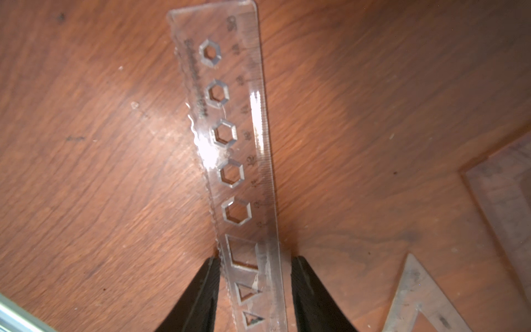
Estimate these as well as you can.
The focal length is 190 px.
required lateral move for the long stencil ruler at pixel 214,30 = left
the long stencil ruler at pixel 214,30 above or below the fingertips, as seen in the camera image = above
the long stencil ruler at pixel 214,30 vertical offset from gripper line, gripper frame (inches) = up: 4
